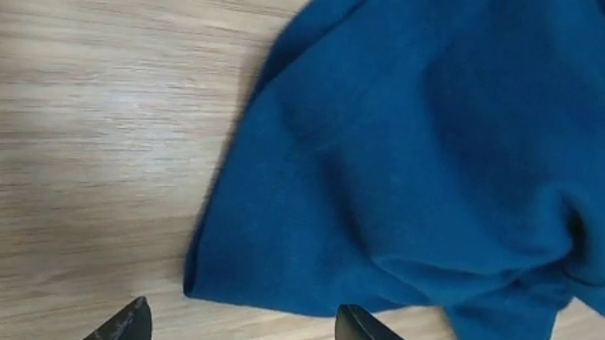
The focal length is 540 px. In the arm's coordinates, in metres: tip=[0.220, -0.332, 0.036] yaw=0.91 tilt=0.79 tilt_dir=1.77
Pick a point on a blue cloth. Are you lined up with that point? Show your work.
Blue cloth: at (467, 139)
Spot straight below the gripper: (210, 294)
Offset right in the picture ~ 0.086 m
Offset up in the picture ~ 0.044 m
Picture right, in the arm's axes = (cos(yaw), sin(yaw)) = (cos(0.91), sin(0.91)) = (0.614, 0.790)
Picture up, in the arm's axes = (-sin(yaw), cos(yaw)) = (-0.790, 0.614)
Move = offset right * picture right + offset up * picture up = 0.086 * (0.614, 0.790) + 0.044 * (-0.790, 0.614) = (0.018, 0.095) m
Goal = tip + move = (0.220, -0.332) + (0.018, 0.095) = (0.238, -0.237) m
Distance to move = sqrt(0.018**2 + 0.095**2) = 0.097 m
Lined up (within 0.02 m)? 0.097 >= 0.02, so no
